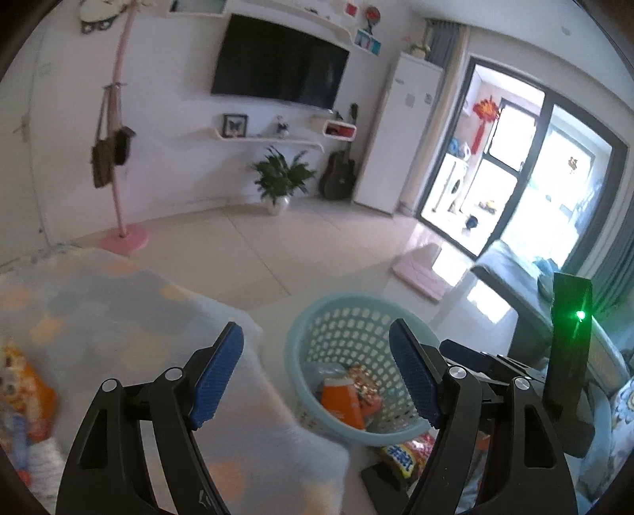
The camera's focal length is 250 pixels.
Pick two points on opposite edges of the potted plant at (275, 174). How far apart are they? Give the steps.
Physical size: about 40.8 cm
Endpoints: (255, 184), (305, 162)
Apparent size = sqrt((305 - 255)^2 + (184 - 162)^2) = 55 px
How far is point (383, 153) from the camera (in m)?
2.155
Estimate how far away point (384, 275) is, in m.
0.942
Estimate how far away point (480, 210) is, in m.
2.874
